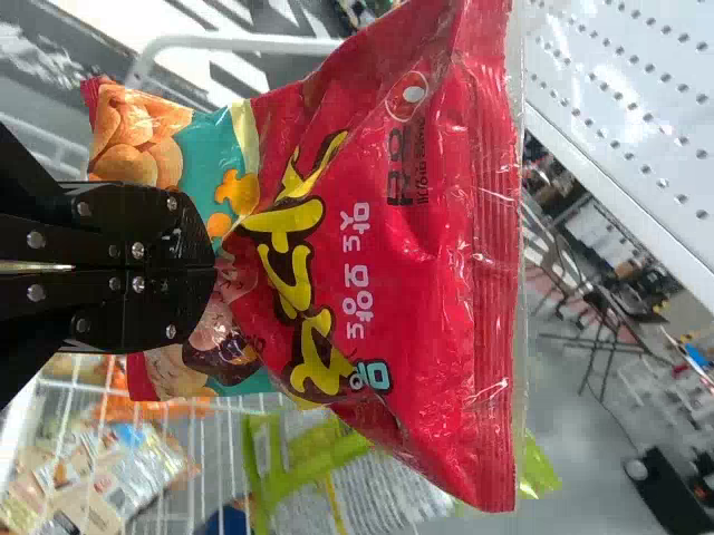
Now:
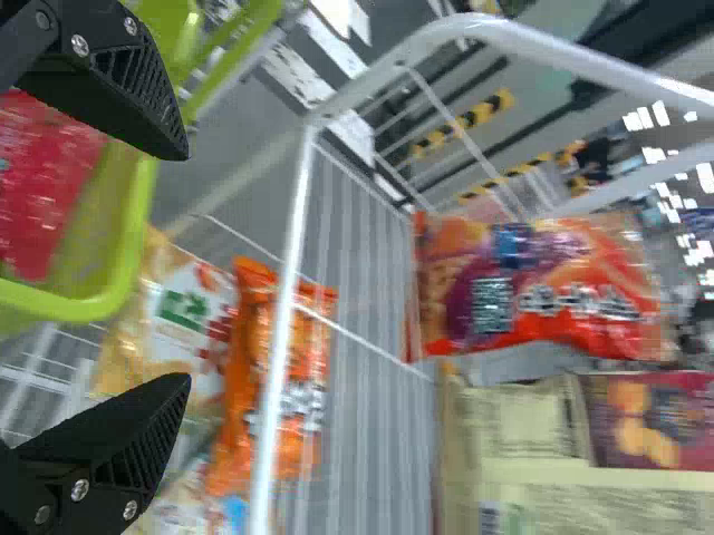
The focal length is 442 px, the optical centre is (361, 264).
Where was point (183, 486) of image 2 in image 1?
[76, 419]
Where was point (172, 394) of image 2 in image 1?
on the gripper
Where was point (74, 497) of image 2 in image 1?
on the gripper
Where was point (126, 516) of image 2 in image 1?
on the gripper
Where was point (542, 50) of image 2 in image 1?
[222, 40]
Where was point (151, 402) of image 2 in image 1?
on the gripper
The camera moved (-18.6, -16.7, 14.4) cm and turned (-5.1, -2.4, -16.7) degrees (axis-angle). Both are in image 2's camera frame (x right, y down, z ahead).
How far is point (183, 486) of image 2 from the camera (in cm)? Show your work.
Same point in image 1: (76, 419)
Lens distortion: small
With the camera's turn undone = (76, 419) rotated by (5.1, 2.4, 16.7) degrees = (81, 292)
Shift in y = 292 - 486 = -194 px
Pixels from centre = 292 - 264 = 28 px
Depth = (focal length * move down - pixels from centre * move ahead) / shift = (442 * (-16.7) - 28 * 14.4) / (-194) = (-7381.4 - 403.2) / (-194) = -7784.6 / (-194) = 40.1 cm
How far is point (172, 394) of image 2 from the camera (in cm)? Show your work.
Same point in image 1: it moves with the camera, so can't triangulate
Depth: about 12.9 cm
